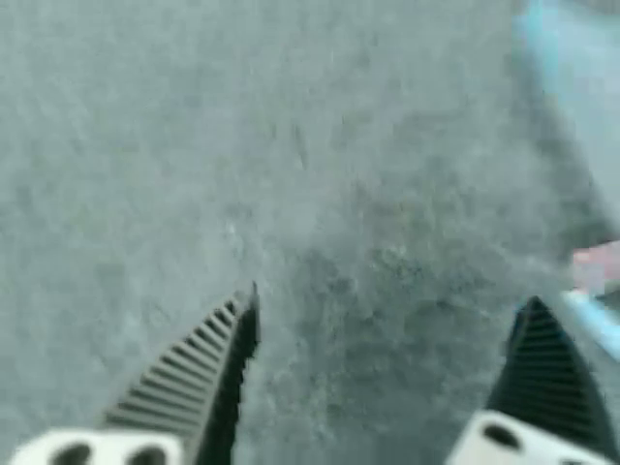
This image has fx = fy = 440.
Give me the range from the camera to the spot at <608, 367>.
About 7.0 inches from the camera.

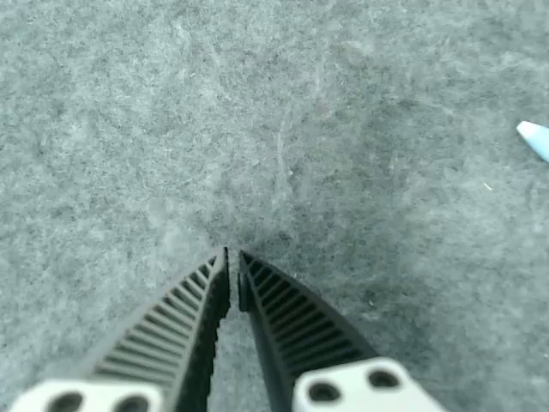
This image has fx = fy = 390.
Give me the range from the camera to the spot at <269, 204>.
About 5.7 inches from the camera.

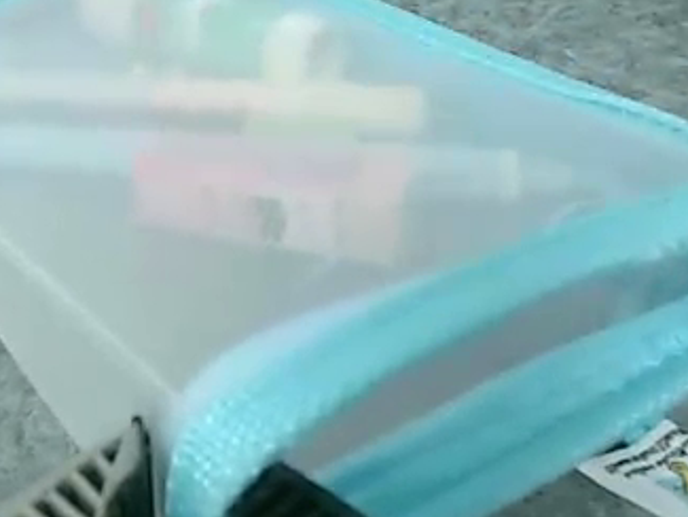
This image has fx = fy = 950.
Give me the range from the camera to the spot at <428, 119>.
About 8.7 inches from the camera.

